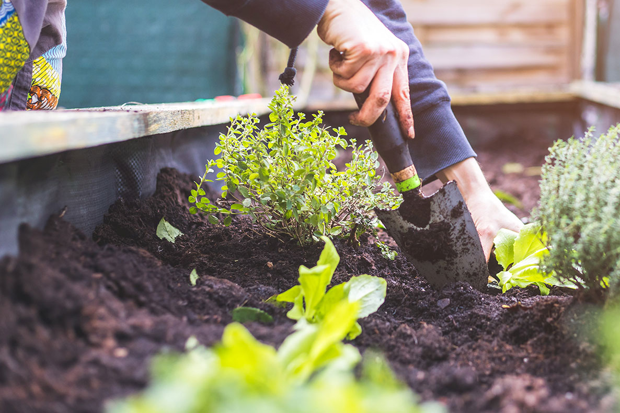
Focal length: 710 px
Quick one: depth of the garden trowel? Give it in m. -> 0.879 meters.
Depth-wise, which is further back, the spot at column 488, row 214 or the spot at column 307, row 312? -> The spot at column 488, row 214.
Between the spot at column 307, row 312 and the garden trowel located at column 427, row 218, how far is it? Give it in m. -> 0.236 meters.
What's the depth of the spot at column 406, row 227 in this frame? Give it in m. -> 0.874 meters.
